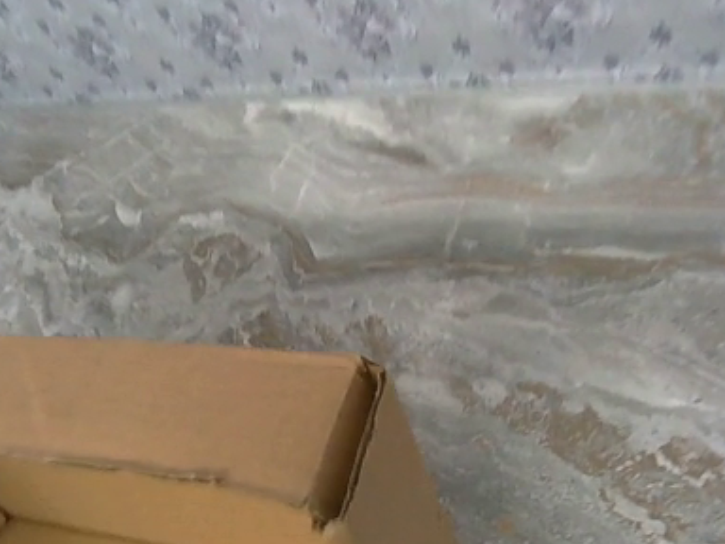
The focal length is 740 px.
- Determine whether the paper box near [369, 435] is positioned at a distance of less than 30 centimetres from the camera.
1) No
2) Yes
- 2)
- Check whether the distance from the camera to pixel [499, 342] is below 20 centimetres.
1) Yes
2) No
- 2)
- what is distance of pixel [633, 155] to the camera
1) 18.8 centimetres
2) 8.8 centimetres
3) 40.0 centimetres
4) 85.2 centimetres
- 3)
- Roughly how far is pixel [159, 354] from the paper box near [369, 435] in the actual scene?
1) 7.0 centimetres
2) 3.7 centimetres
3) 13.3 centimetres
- 1)
